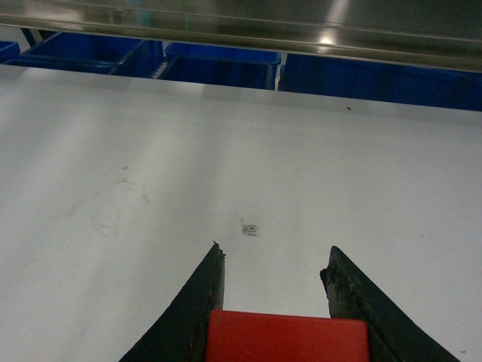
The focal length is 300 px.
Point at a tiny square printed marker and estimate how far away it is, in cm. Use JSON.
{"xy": [250, 227], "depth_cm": 30.5}
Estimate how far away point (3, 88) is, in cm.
41.9
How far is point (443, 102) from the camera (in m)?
0.69
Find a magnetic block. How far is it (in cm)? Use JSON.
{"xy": [286, 339], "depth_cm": 6.2}
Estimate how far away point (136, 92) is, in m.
0.43
